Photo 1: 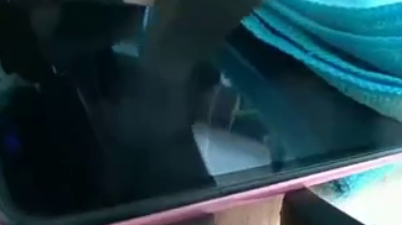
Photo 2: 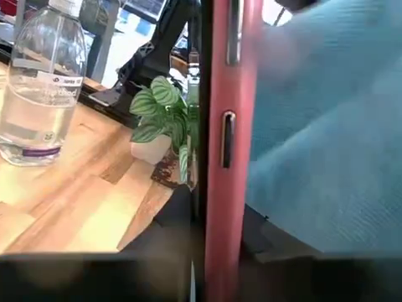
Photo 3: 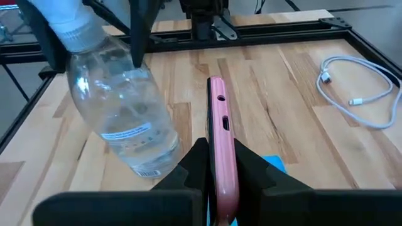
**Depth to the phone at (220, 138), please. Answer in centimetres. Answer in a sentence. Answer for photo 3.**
That's 8.2 cm.

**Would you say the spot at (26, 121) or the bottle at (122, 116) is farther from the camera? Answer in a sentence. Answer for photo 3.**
My answer is the spot at (26, 121).

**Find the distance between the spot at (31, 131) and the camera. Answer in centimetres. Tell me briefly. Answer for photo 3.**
Roughly 35.9 cm from the viewpoint.

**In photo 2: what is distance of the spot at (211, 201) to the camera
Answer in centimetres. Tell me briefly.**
6.3 cm.

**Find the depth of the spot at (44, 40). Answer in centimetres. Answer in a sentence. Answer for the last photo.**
The depth is 15.0 cm.

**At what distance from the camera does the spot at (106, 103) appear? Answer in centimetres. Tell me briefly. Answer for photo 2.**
58.2 cm from the camera.

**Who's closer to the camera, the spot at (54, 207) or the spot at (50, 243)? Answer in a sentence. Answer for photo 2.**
The closer one is the spot at (50, 243).

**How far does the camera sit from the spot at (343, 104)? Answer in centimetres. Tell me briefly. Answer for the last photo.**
37.2 cm from the camera.

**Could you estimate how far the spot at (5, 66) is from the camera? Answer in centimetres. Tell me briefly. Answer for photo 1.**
Approximately 8.5 cm.

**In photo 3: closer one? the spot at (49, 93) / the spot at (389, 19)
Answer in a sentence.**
I'd say the spot at (49, 93).

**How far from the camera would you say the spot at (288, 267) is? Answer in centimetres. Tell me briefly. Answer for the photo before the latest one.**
Depth: 4.2 cm.

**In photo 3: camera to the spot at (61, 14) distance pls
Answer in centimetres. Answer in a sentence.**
Its depth is about 12.6 cm.

